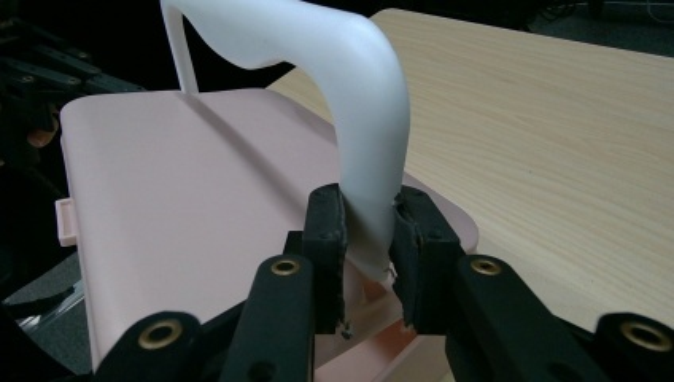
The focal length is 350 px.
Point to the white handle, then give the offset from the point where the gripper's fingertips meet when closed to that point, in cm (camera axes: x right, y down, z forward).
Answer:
(361, 112), offset (-0.3, -2.7, -3.2)

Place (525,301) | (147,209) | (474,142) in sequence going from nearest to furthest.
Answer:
(525,301), (147,209), (474,142)

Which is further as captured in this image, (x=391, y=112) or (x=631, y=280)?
(x=631, y=280)

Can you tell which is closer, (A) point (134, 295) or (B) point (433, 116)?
(A) point (134, 295)

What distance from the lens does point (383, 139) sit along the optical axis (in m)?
0.08

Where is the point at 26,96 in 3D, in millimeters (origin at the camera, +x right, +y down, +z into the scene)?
(-192, -59, 213)

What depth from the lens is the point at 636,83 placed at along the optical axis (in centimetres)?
38.7

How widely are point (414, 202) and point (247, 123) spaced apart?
15.0cm

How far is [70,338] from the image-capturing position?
121.6 cm

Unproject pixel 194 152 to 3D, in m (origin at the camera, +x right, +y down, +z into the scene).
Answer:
(-0.075, -0.021, 0.183)

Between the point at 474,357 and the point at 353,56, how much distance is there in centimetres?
6.7

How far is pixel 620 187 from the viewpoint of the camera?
0.31 metres

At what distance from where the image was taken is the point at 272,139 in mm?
200

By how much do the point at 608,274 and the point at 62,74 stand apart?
43.3 cm

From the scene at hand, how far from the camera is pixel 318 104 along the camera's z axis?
1.721 feet

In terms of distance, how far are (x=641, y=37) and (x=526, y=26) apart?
0.43 m

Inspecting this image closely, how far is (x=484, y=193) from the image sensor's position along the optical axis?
0.35m

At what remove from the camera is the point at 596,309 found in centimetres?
25.7
